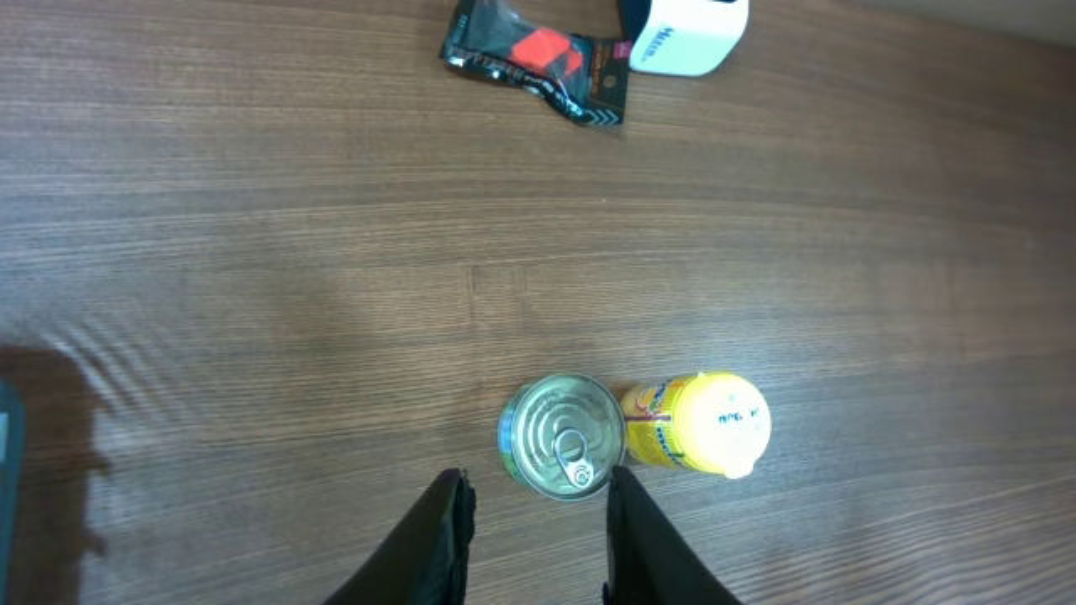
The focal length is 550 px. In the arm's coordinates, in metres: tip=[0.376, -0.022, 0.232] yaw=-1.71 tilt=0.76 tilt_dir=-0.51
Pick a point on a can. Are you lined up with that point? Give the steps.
Can: at (562, 420)
Spot straight below the gripper: (399, 454)
Error right in the image ≈ 0.090 m
Error up in the image ≈ 0.020 m
Image right, in the arm's axes = (cos(yaw), sin(yaw)) = (cos(-1.71), sin(-1.71)) = (-0.139, -0.990)
Image up, in the arm's axes = (-sin(yaw), cos(yaw)) = (0.990, -0.139)
Move = error right × image right + error up × image up = 0.090 × (-0.139, -0.990) + 0.020 × (0.990, -0.139) = (0.007, -0.092) m
New position = tip + move = (0.376, -0.022) + (0.007, -0.092) = (0.383, -0.114) m
Distance to move = √(0.007² + (-0.092)²) = 0.092 m
Lined up (within 0.02 m)? 0.092 ≥ 0.02, so no
